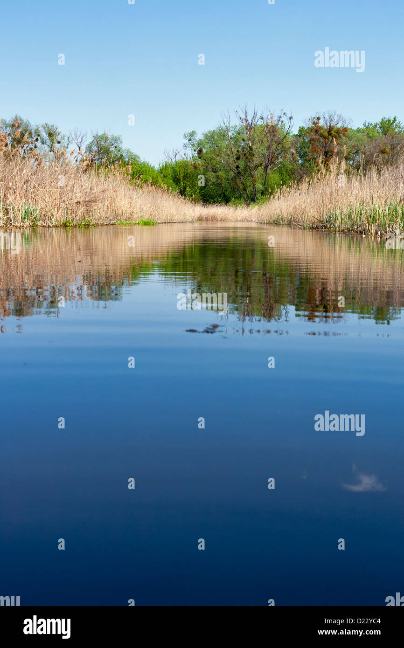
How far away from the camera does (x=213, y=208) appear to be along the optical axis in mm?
56375

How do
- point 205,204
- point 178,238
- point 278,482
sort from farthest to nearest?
point 205,204, point 178,238, point 278,482

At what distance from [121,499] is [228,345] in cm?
261

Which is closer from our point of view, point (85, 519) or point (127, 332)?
point (85, 519)

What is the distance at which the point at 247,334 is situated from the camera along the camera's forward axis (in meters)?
5.27

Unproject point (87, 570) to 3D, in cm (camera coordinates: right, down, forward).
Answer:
(-35, 75, 199)

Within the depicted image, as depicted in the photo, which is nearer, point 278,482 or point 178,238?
point 278,482

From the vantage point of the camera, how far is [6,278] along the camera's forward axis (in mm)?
8711

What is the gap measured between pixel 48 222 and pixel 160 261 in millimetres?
14045

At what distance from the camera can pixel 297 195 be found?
33.7m

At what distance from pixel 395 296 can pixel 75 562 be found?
6.16m

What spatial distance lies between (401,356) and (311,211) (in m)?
26.0

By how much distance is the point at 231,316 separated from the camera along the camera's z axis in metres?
6.09

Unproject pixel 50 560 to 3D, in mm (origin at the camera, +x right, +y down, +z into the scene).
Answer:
(-473, 737, 2031)

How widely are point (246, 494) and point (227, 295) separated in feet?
16.6

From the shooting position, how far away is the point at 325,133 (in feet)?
236

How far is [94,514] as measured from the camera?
2248 millimetres

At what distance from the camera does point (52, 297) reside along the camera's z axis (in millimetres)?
7188

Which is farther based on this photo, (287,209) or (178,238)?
(287,209)

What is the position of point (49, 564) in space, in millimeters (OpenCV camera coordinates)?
(-471, 742, 2014)

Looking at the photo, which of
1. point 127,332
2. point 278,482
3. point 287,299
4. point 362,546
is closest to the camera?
point 362,546

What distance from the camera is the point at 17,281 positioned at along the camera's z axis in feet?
27.6

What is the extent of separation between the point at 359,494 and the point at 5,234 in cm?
1832
